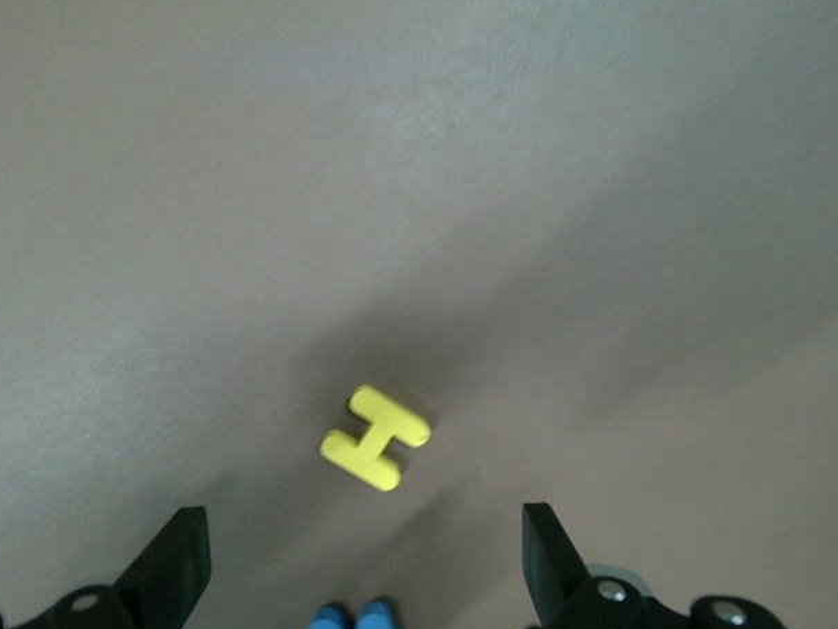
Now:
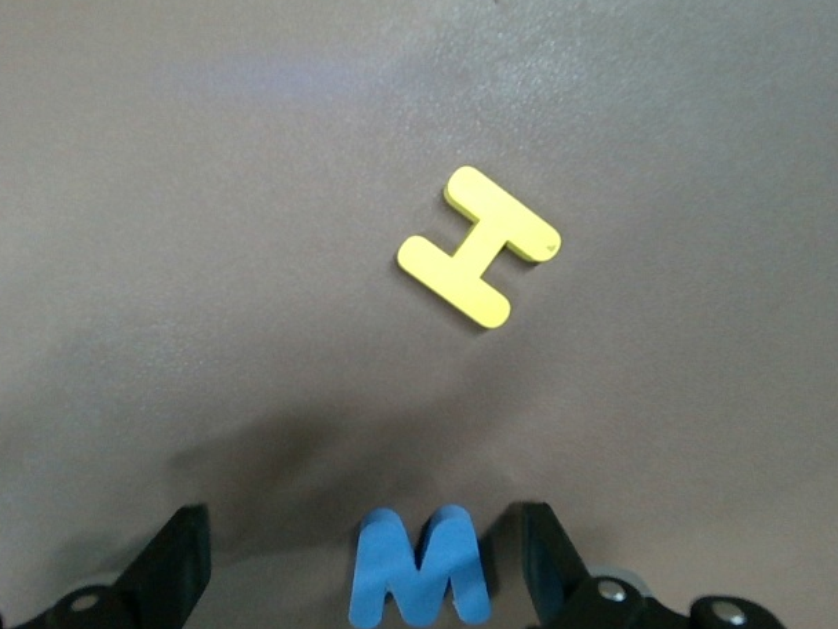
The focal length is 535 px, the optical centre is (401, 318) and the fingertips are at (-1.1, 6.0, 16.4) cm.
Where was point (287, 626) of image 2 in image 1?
out of view
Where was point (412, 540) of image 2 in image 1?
[347, 626]
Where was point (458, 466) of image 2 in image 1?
[375, 576]
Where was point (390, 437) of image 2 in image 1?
[324, 558]
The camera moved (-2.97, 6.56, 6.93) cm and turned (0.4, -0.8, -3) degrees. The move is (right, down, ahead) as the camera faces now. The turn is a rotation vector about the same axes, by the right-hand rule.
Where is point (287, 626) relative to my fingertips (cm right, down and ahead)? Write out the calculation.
Match in image 1: out of view, so can't triangulate
Depth by eye ≈ 15.3 cm
Right of the camera = (x − centre x) × depth ÷ focal length = (287 − 401) × 15.3 ÷ 535 = -3.3 cm
Down from the camera = (y − centre y) × depth ÷ focal length = (626 − 318) × 15.3 ÷ 535 = 8.8 cm
Offset = (right, down, depth) − fingertips = (-3.3, 8.8, 15.3) − (-1.1, 6.0, 16.4) = (-2.2, 2.8, -1.1) cm
Would the fingertips close on that exact spot? no
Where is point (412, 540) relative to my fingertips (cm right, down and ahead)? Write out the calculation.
Match in image 1: (347, 626)
Lens distortion: small
Without the rotation = (347, 626) rotated by (-0.4, 0.8, 3) degrees = (338, 627)
Shift in y = 627 − 540 = 87 px
Pixels from centre = 627 − 318 = 309 px
Depth = (focal length × move down − pixels from centre × move ahead) ÷ shift = (535 × 6.56 − 309 × 6.93) ÷ 87 = (3509.6 − 2141.37) ÷ 87 = 1368.23 ÷ 87 = 15.7 cm
Right of the camera = (x − centre x) × depth ÷ focal length = (412 − 401) × 15.7 ÷ 535 = 0.3 cm
Down from the camera = (y − centre y) × depth ÷ focal length = (540 − 318) × 15.7 ÷ 535 = 6.5 cm
Offset = (right, down, depth) − fingertips = (0.3, 6.5, 15.7) − (-1.1, 6.0, 16.4) = (1.4, 0.5, -0.7) cm
Would the fingertips close on that exact spot? yes
